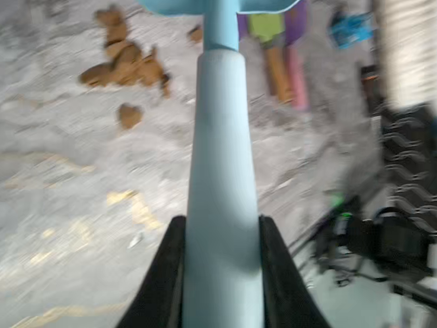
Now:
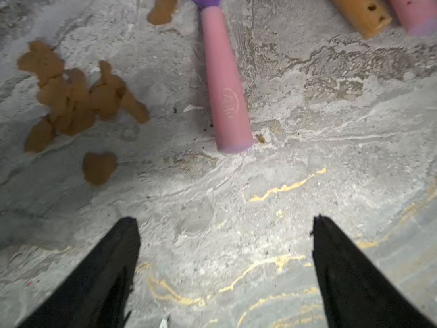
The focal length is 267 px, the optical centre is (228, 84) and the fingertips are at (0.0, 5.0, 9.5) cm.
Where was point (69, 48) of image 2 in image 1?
[134, 24]
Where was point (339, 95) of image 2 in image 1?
[258, 125]
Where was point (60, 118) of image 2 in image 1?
[119, 70]
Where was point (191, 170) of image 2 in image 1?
[182, 139]
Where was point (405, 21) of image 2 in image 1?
[293, 102]
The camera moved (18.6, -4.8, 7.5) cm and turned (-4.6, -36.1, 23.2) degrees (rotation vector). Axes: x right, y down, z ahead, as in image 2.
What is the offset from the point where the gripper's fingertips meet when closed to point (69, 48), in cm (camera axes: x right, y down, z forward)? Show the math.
Match in image 1: (134, 24)
Lens distortion: small
With the camera's turn undone = (134, 24) rotated by (4.6, 36.1, -23.2) degrees = (283, 11)
Shift in x = 283 - 69 = 214 px
Pixels from centre = 283 - 228 = 55 px
Depth = (focal length * move right - pixels from centre * move ahead) / shift = (267 * 18.6 - 55 * 7.5) / 214 = (4966.2 - 412.5) / 214 = 4553.7 / 214 = 21.3 cm
Right of the camera ≈ -12.7 cm
Down from the camera ≈ -2.7 cm
From the fingertips = (right, down, depth) - fingertips = (-12.7, -2.7, 21.3) - (0.0, 5.0, 9.5) = (-12.7, -7.7, 11.8) cm
Between the fingers? no
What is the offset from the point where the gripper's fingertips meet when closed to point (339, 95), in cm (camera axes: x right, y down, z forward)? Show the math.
Match in image 1: (258, 125)
Lens distortion: small
With the camera's turn undone = (258, 125) rotated by (4.6, 36.1, -23.2) degrees = (482, 51)
Shift in x = 482 - 339 = 143 px
Pixels from centre = 482 - 228 = 254 px
Depth = (focal length * move right - pixels from centre * move ahead) / shift = (267 * 18.6 - 254 * 7.5) / 143 = (4966.2 - 1905) / 143 = 3061.2 / 143 = 21.4 cm
Right of the camera = (x - centre x) * depth / focal length = (339 - 228) * 21.4 / 267 = 8.9 cm
Down from the camera = (y - centre y) * depth / focal length = (95 - 84) * 21.4 / 267 = 0.9 cm
From the fingertips = (right, down, depth) - fingertips = (8.9, 0.9, 21.4) - (0.0, 5.0, 9.5) = (8.9, -4.1, 11.9) cm
Between the fingers? no
